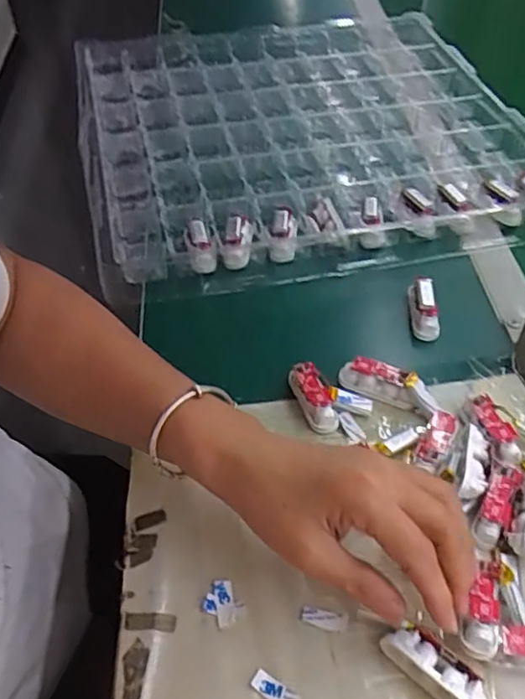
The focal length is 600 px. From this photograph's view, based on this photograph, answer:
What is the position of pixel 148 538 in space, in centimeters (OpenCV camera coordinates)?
(-7.2, 12.0, 37.4)

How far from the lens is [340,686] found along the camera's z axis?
303mm

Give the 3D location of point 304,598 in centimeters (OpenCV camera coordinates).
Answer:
(2.4, 14.7, 33.7)

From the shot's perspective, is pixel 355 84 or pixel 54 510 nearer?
pixel 54 510

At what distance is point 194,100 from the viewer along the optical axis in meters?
0.760

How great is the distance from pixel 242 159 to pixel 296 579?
454mm

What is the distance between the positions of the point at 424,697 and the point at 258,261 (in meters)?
0.391

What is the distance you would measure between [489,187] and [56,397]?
0.455m

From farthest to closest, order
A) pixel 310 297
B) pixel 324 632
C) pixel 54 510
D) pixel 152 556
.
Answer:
pixel 310 297
pixel 54 510
pixel 152 556
pixel 324 632

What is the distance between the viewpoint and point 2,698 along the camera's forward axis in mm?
377

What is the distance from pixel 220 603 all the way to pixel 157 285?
0.961ft

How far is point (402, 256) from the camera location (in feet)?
1.870

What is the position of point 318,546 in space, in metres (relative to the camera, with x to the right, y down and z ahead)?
(0.028, 0.099, 0.290)

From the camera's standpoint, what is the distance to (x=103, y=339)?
1.228 ft

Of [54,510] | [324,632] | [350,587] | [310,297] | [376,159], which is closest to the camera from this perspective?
[350,587]

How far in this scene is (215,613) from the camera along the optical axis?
33.4 cm

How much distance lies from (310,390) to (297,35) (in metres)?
0.622

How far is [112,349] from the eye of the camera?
370 millimetres

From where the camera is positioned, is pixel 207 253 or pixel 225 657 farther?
pixel 207 253

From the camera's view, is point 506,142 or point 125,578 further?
point 506,142

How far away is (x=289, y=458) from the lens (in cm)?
31.2

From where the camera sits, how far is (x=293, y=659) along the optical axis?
1.029ft

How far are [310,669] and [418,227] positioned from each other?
41.0cm
